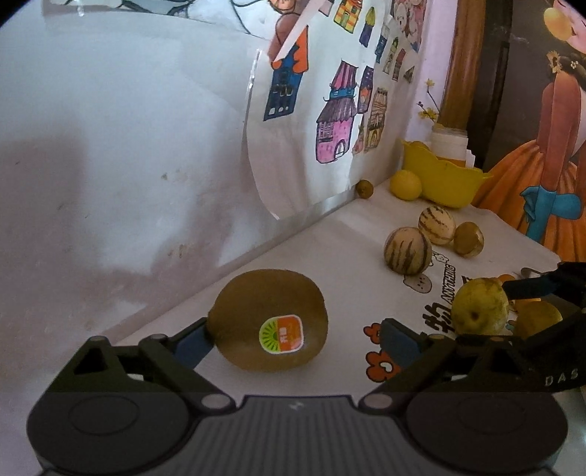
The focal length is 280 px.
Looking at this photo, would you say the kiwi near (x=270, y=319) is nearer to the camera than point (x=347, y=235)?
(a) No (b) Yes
(b)
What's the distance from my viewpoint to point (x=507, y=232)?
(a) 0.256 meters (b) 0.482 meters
(b)
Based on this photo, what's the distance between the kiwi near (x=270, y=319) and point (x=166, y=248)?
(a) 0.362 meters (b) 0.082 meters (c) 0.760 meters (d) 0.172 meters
(b)
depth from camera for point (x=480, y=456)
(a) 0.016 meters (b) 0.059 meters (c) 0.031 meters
(c)
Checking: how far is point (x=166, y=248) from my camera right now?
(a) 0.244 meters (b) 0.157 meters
(b)
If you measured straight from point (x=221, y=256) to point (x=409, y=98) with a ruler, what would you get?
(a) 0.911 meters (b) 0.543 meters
(b)
